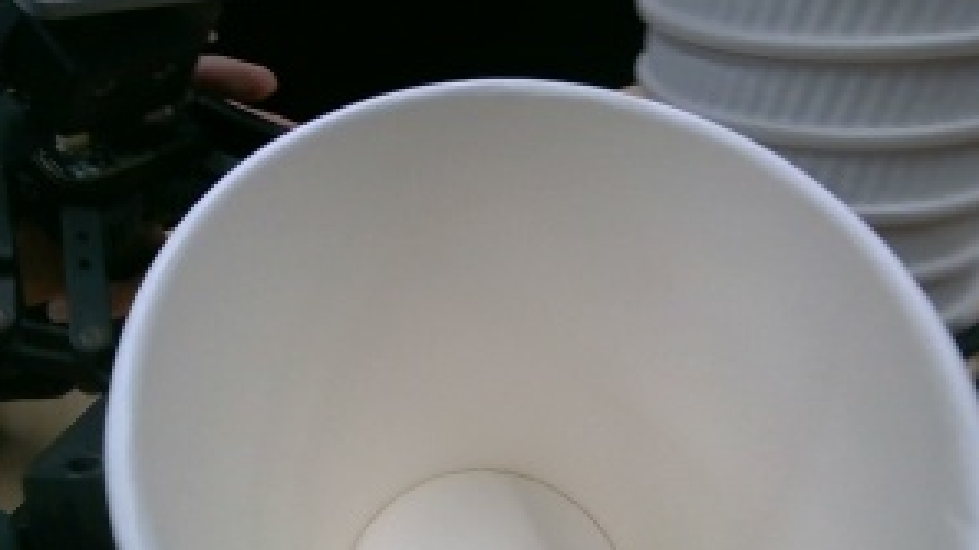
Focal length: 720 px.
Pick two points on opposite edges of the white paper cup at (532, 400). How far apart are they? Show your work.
Actual size ~ 7.7 cm
Endpoints: (110, 400), (977, 400)
Apparent size = 977 - 110 = 867 px
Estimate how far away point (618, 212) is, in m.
0.090
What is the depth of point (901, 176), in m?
0.124
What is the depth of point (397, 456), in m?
0.119
